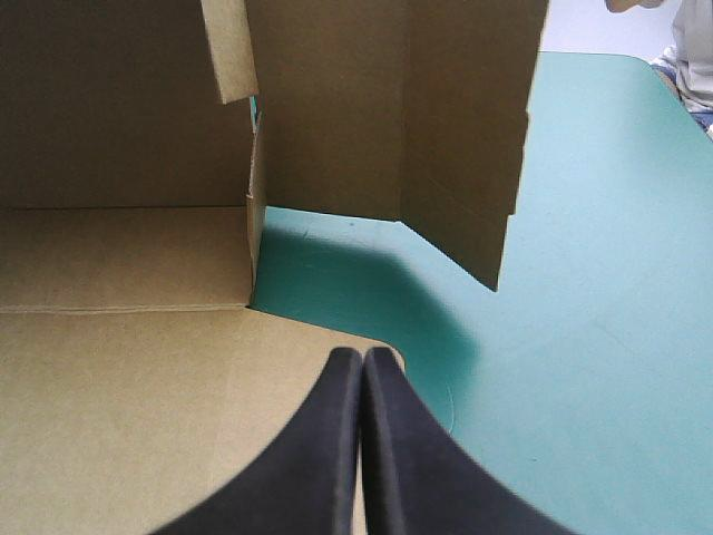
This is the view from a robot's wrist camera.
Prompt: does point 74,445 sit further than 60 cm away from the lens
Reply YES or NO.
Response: NO

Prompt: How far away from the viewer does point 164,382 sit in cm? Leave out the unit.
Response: 31

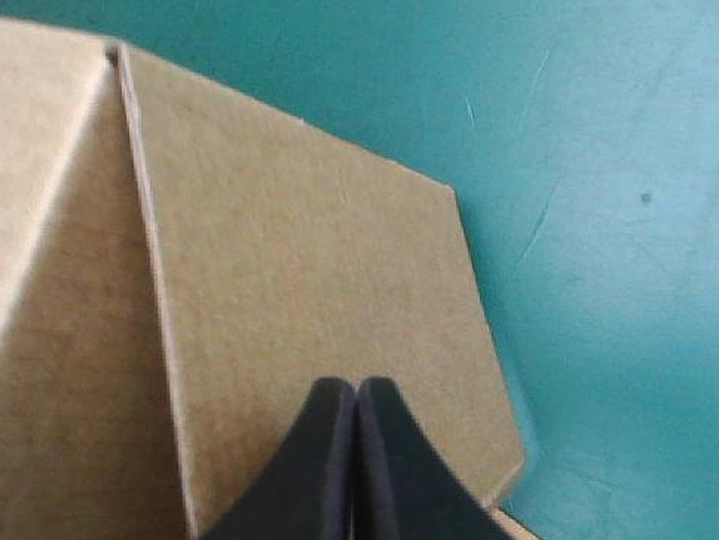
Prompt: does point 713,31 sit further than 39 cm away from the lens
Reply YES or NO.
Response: NO

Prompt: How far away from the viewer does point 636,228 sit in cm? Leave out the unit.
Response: 26

